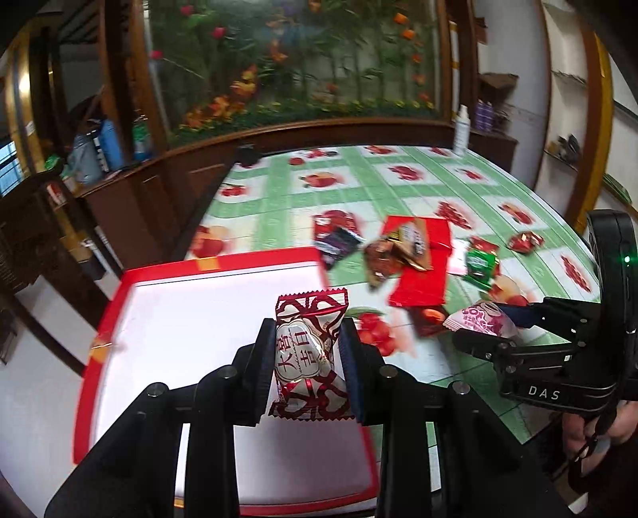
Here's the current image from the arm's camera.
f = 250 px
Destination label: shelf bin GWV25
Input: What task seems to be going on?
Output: Picking up and sorting wrapped snacks
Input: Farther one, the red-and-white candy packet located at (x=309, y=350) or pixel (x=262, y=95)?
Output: pixel (x=262, y=95)
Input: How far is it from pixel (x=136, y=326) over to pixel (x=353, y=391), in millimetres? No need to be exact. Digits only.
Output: 271
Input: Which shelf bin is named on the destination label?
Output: Shelf bin GWV25
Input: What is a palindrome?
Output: It is a word or phrase that reads the same forwards and backwards.
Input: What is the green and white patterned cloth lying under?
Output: It is under the scattered small wrapped packets.
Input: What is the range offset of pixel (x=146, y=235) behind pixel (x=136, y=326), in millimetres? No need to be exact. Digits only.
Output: 1070
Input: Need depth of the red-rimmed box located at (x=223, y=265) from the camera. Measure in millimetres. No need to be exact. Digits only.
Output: 288
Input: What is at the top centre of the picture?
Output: A panel with flowers and plants
